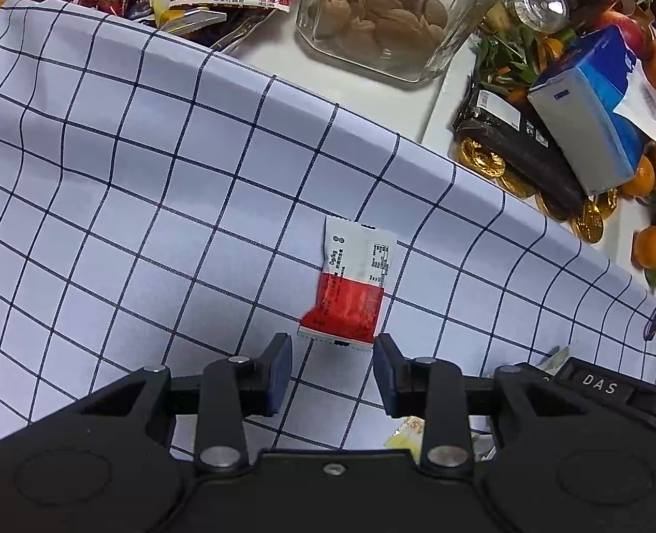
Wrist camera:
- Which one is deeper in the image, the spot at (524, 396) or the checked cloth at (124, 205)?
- the checked cloth at (124, 205)
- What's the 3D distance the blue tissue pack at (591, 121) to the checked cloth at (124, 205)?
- 32.9 cm
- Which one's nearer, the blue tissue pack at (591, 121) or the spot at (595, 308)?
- the blue tissue pack at (591, 121)
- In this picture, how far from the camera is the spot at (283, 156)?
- 22.2 cm
